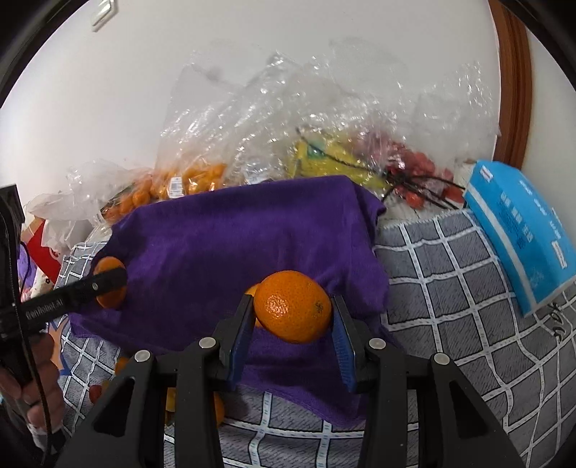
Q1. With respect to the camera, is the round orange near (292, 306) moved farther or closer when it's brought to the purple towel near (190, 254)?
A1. farther

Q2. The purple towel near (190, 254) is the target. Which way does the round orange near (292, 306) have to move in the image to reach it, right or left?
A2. left

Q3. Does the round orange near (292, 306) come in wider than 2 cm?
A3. yes

